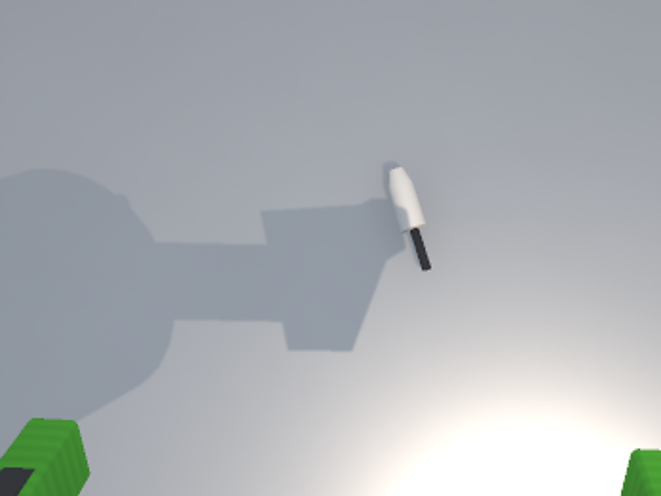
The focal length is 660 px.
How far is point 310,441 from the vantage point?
0.868 feet

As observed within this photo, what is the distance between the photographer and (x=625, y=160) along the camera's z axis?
277 mm

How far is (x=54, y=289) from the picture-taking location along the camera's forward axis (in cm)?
28.0

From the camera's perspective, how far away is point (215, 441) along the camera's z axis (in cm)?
26.7

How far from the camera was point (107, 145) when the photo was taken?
290 millimetres

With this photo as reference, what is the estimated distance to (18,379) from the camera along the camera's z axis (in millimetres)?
275
